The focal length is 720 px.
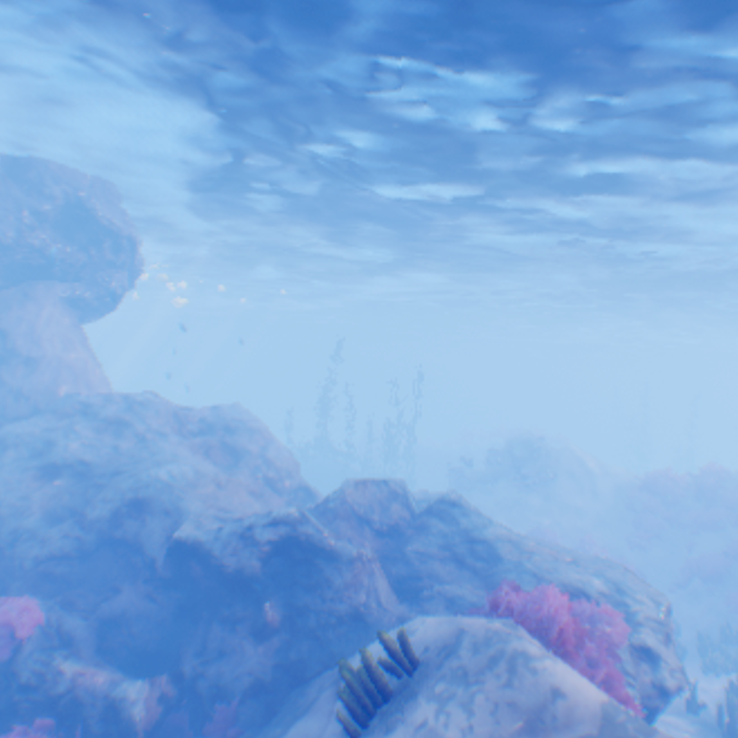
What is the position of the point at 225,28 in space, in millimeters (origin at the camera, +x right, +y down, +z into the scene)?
(-2733, -6599, 13264)

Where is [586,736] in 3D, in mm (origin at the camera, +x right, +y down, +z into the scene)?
(2204, 3584, 7553)

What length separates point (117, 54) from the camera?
1498 centimetres

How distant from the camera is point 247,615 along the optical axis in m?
12.8

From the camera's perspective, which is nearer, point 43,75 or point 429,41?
point 429,41

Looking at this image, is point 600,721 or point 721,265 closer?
point 600,721

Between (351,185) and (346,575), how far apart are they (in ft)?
46.6

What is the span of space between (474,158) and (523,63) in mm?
6007

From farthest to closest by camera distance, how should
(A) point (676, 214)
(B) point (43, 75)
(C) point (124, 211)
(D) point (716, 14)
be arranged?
1. (C) point (124, 211)
2. (A) point (676, 214)
3. (B) point (43, 75)
4. (D) point (716, 14)

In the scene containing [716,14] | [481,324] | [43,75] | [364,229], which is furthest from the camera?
[481,324]

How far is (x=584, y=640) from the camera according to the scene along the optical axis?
10.2 m

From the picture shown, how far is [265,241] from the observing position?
34447 mm

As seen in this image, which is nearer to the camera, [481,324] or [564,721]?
[564,721]

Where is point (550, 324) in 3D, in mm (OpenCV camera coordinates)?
(15945, -4209, 61279)

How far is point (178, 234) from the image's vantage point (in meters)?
34.6

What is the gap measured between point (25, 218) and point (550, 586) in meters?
19.7

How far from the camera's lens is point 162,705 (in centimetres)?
1229

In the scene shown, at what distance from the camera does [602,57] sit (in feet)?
42.1

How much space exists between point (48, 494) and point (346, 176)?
477 inches

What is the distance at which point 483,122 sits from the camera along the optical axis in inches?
659

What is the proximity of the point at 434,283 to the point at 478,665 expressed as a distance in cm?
3614

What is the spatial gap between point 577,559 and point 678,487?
16874 mm

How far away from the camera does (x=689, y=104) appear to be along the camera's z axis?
47.7 ft
